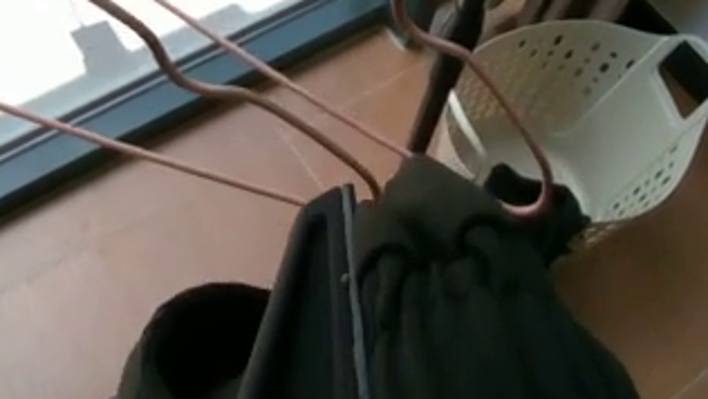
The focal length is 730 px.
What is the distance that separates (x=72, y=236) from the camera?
133.6 cm

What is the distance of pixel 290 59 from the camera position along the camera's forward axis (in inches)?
60.86

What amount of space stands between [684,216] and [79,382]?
121.5 centimetres

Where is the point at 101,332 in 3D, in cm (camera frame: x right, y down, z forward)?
(-44.5, 23.6, 126.1)

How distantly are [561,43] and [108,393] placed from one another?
994mm

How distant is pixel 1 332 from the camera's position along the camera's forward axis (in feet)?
4.066

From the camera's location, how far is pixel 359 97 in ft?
5.146

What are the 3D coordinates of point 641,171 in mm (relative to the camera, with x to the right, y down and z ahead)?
(514, -48, 1342)

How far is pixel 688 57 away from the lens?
65.11 inches

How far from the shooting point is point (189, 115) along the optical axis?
146.7cm

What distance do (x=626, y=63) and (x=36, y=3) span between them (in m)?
1.007

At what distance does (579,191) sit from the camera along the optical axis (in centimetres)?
151.0

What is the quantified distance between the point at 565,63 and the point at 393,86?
1.222ft

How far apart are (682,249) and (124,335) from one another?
3.582ft

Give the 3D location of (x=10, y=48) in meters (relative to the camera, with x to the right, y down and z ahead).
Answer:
(-0.580, -0.255, 1.222)

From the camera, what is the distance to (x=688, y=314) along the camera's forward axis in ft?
4.661

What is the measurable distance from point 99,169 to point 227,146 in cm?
25.1

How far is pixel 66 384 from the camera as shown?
1213mm
